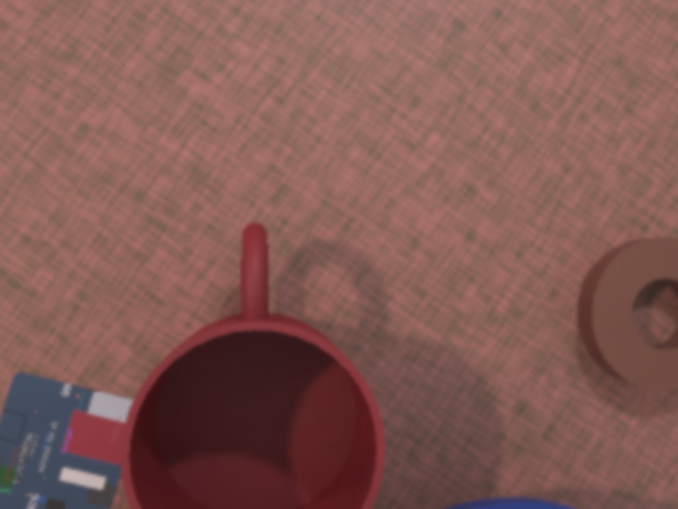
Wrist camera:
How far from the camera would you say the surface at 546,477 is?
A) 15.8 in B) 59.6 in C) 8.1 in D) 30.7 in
A
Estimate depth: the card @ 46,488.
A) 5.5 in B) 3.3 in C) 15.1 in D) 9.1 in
C
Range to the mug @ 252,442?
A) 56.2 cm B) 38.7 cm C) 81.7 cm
B
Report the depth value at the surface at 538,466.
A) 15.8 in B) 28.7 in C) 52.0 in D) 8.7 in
A
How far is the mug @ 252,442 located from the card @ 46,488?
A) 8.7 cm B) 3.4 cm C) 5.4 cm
A
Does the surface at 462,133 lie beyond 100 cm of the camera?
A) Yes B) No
B
